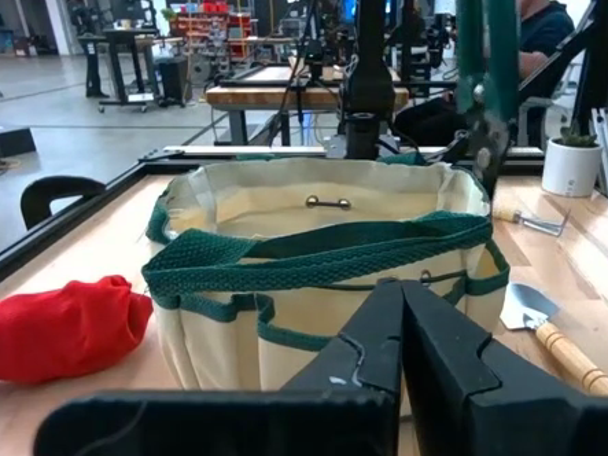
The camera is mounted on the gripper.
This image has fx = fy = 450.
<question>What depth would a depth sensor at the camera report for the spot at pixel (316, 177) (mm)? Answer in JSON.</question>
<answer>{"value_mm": 309}</answer>
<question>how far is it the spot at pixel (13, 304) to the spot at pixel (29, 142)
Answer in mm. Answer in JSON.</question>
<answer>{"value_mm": 4193}</answer>
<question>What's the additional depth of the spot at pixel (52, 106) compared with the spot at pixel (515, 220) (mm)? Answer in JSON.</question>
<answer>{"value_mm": 4070}</answer>
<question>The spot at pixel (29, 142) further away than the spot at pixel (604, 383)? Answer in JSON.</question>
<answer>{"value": true}</answer>
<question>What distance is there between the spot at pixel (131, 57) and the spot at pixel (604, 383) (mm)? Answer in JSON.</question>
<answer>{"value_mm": 5079}</answer>
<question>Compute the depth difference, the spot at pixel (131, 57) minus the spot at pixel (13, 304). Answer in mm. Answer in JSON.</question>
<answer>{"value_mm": 4288}</answer>
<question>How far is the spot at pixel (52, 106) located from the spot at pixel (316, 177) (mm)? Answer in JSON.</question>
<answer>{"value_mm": 5086}</answer>
